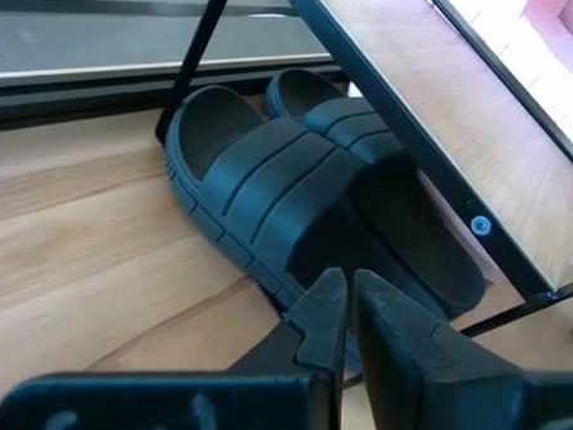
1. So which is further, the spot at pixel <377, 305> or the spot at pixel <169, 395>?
the spot at pixel <377, 305>
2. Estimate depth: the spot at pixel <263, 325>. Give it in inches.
10.6in
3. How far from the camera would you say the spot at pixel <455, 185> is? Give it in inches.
5.5in
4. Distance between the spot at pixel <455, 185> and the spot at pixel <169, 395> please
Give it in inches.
5.0in
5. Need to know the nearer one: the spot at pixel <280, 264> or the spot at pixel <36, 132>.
the spot at pixel <280, 264>
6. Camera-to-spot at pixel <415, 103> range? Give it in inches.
5.9in
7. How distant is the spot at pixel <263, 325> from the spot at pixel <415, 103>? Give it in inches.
6.9in
